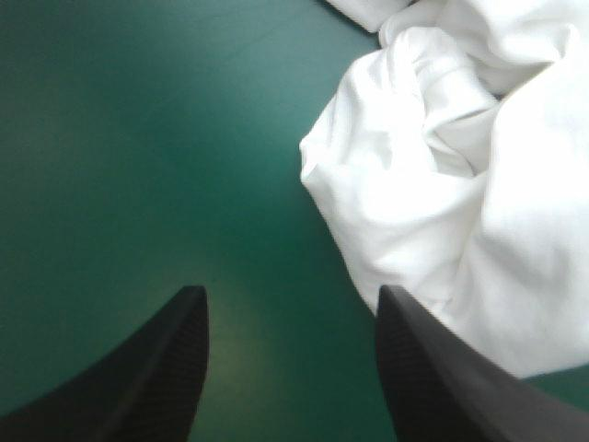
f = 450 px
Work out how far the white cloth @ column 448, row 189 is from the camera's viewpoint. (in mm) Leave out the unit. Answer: 189
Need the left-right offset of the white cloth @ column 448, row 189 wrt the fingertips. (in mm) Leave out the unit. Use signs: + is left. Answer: -64
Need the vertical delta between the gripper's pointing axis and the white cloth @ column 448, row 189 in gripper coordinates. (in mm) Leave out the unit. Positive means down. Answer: -9
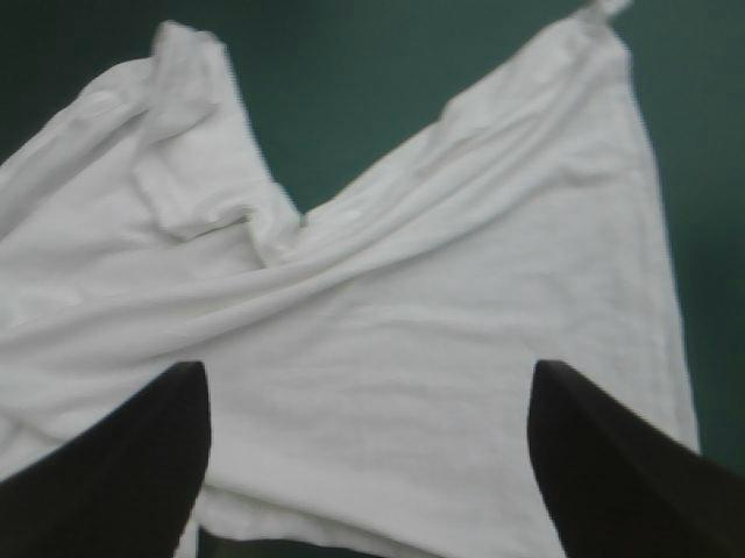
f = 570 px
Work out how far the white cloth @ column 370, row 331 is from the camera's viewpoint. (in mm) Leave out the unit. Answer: 369
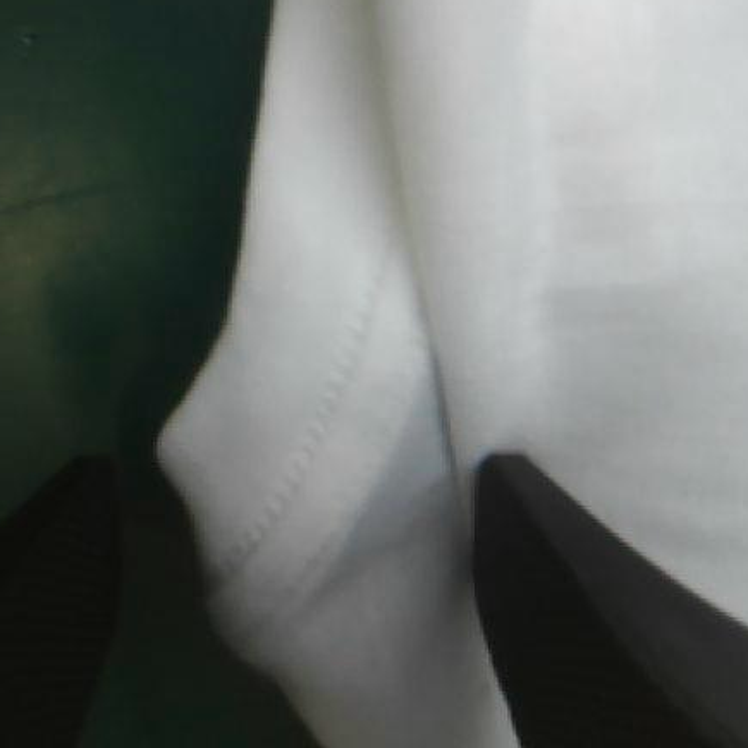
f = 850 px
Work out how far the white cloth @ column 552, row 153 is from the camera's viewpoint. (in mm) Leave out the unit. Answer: 106
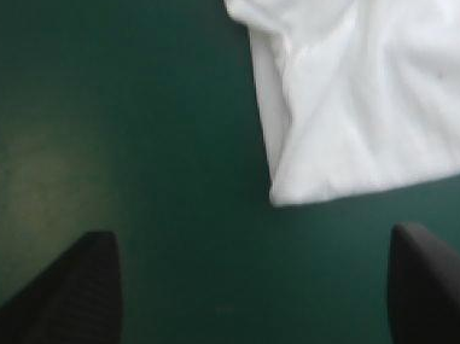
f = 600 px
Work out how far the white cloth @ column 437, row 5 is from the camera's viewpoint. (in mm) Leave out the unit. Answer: 244
